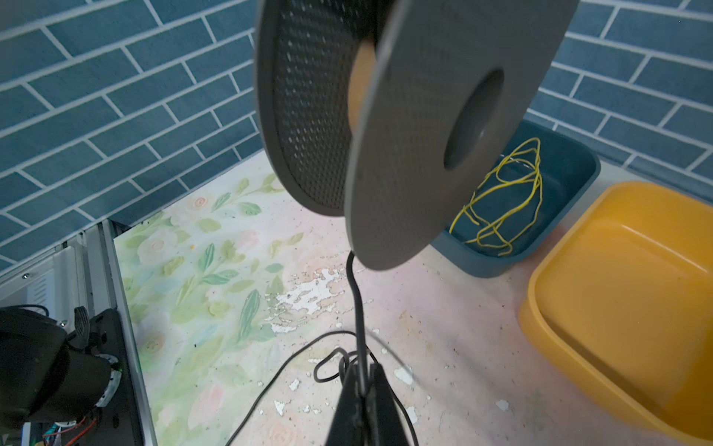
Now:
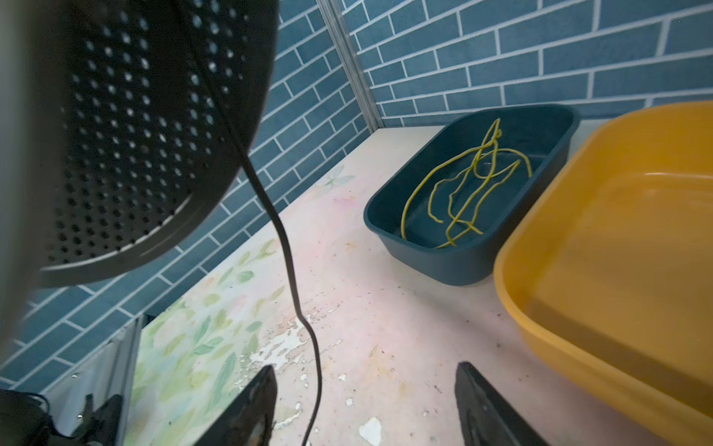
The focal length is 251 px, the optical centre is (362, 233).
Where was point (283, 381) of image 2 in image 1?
[318, 325]
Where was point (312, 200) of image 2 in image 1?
hidden
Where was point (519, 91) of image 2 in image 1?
[546, 102]
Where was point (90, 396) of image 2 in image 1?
[82, 309]
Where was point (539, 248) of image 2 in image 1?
[548, 269]
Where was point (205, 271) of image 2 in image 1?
[185, 186]
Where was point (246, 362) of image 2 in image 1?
[272, 301]
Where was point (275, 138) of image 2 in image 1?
hidden
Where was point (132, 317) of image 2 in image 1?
[92, 220]
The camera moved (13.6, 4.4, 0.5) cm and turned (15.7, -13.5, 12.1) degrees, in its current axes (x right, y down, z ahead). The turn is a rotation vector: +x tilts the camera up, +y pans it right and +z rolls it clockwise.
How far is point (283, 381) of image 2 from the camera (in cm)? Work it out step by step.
In image 1: (318, 325)
Lens distortion: small, but non-square pixels can throw off triangulation
Depth by eye: about 27.7 cm
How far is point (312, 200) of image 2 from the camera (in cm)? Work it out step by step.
In image 1: hidden, so can't triangulate
Depth by eye: about 57.3 cm
